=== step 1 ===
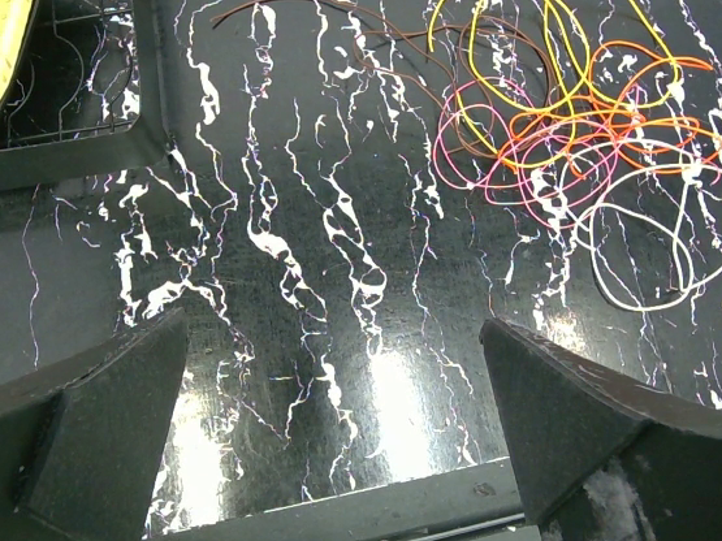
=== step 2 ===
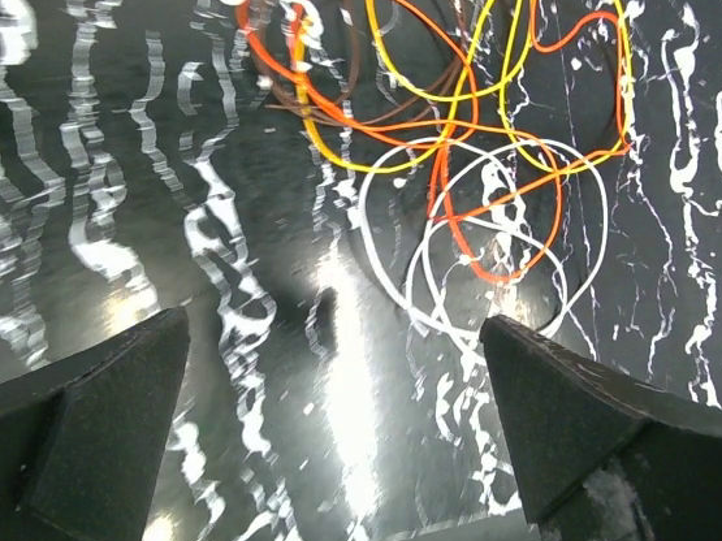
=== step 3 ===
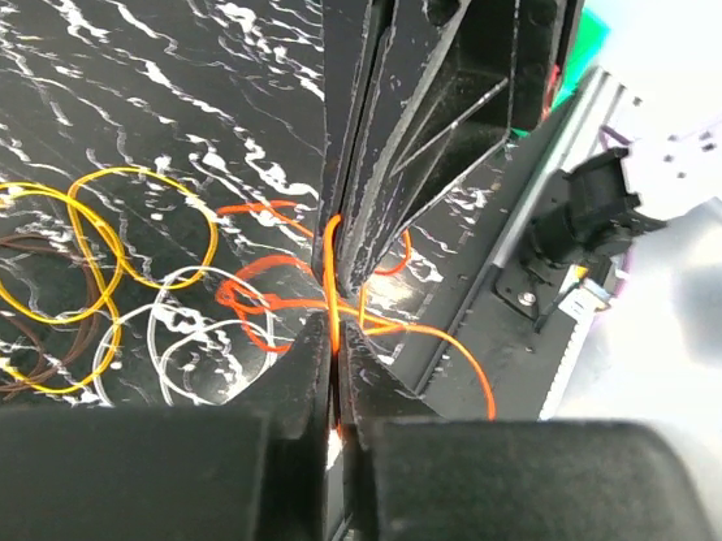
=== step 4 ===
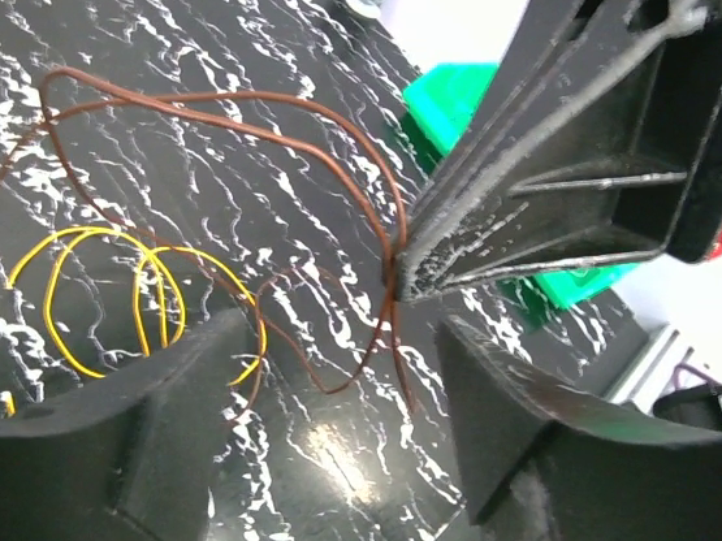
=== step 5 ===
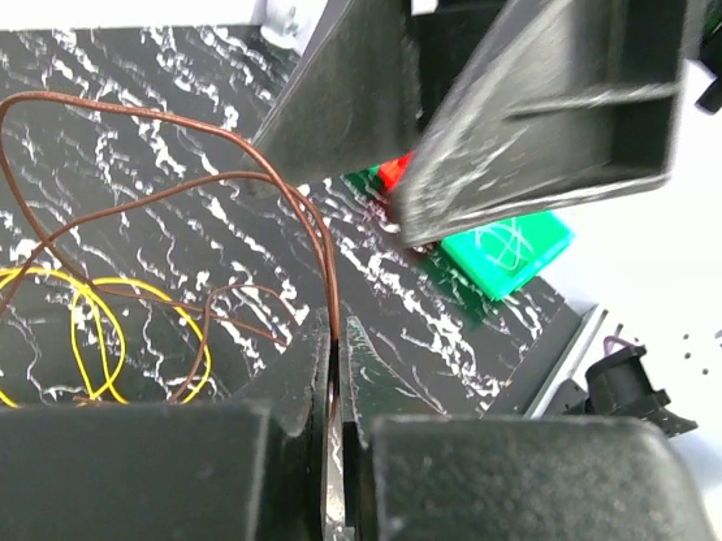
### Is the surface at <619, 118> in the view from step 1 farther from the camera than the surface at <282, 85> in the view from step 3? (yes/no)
no

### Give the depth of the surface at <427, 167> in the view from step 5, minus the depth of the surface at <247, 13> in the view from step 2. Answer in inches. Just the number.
-6.4

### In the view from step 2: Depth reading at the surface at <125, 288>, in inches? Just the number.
9.8

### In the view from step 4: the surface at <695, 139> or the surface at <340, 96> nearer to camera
surface at <695, 139>

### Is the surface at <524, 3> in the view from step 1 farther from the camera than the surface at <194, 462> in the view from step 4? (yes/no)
yes

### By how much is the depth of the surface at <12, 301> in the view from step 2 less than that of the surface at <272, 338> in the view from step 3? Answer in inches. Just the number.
8.6

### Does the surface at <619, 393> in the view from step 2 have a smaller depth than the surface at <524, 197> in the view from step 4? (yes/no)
yes

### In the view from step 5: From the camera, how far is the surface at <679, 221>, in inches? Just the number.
27.5

